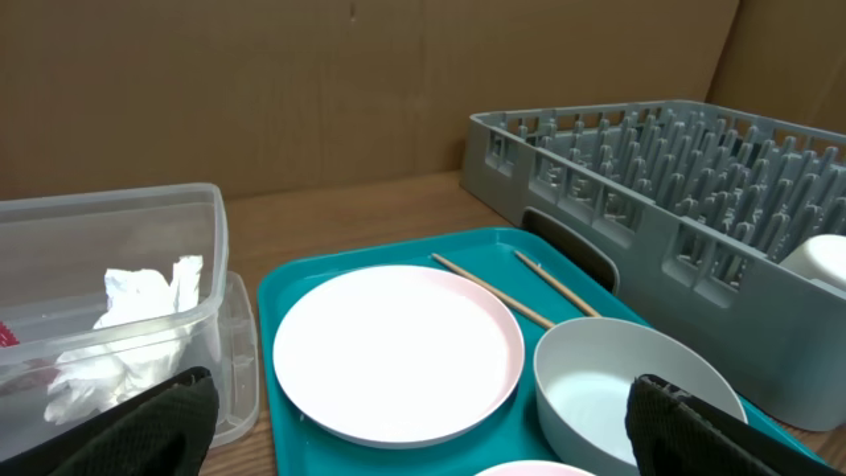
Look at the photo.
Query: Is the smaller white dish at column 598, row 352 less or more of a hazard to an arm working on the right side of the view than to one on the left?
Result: more
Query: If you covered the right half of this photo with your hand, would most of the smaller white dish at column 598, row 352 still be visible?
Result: no
